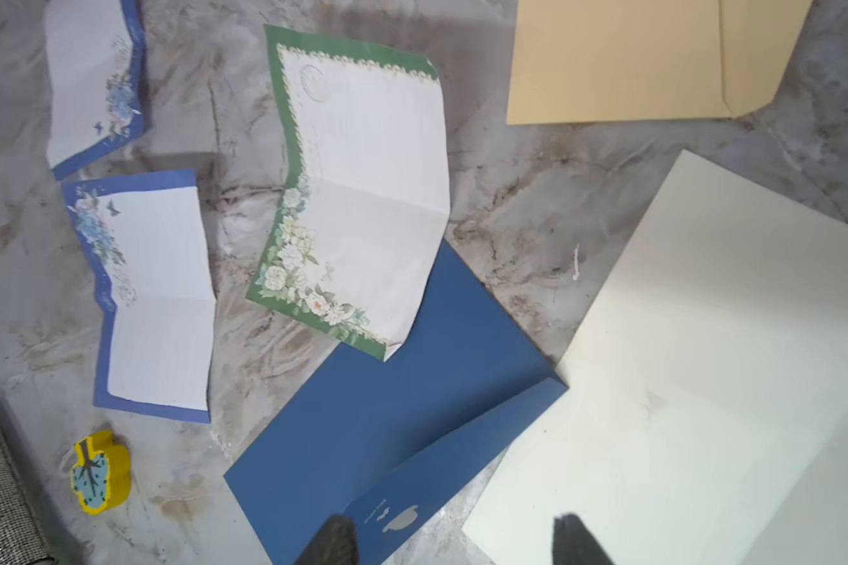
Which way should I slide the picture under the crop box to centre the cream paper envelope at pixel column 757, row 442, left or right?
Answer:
Left
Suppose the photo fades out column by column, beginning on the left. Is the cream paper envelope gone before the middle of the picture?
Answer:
No
